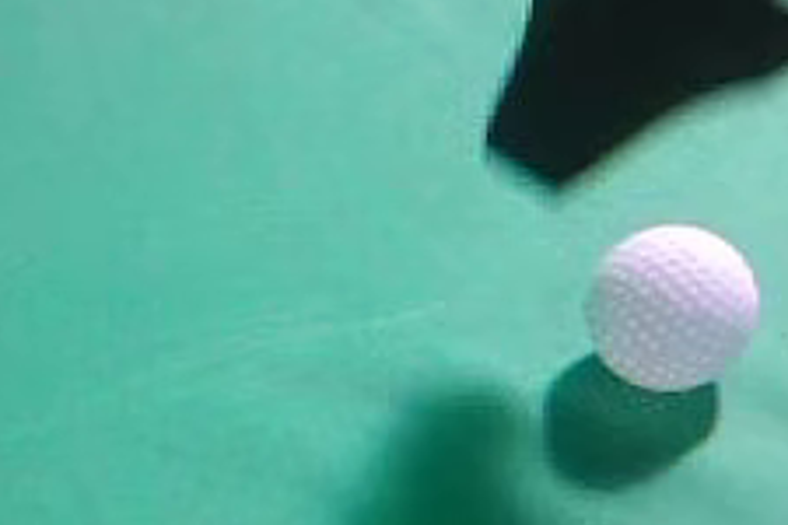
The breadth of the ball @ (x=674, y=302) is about 3.8 centimetres.
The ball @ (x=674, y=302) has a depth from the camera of 40.5 centimetres.
